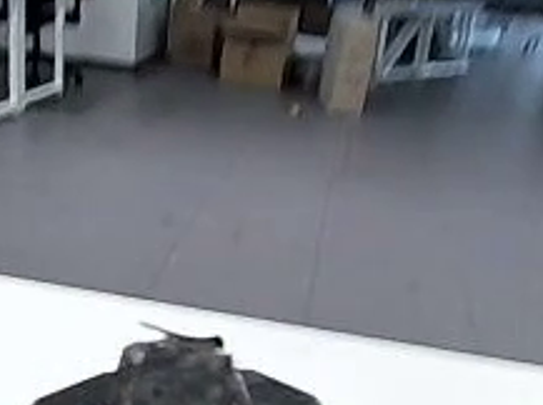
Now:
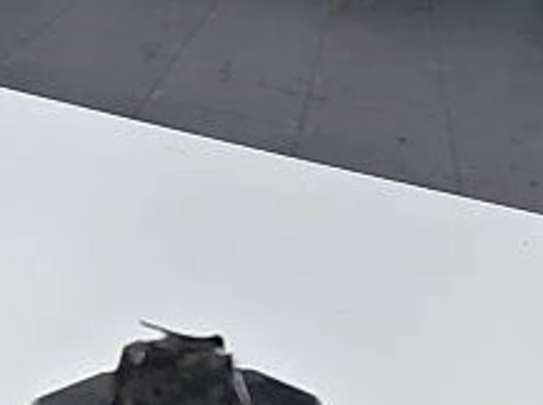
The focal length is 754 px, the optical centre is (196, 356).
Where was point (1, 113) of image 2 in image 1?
[23, 305]
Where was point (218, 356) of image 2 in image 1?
on the gripper
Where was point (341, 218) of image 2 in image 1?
[344, 384]
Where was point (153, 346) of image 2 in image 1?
on the gripper
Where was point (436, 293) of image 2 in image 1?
out of view
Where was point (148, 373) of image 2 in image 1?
on the gripper
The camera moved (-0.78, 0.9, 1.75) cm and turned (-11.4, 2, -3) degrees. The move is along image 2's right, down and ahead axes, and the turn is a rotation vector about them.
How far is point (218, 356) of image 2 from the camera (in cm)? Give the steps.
Match in image 1: it moves with the camera, so can't triangulate
Depth by eye: about 8.4 cm
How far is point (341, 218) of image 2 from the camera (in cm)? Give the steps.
Match in image 1: (344, 384)
Lens distortion: small
Corrected for the turn = (344, 384) rotated by (11.4, -2, 3) degrees = (321, 240)
Shift in y = 240 - 218 = 22 px
Pixels from centre = 240 - 356 = -116 px
Depth = (focal length * move down - pixels from centre * move ahead) / shift = (754 * 0.9 - (-116) * 1.75) / 22 = (678.6 - (-203)) / 22 = 881.6 / 22 = 40.1 cm
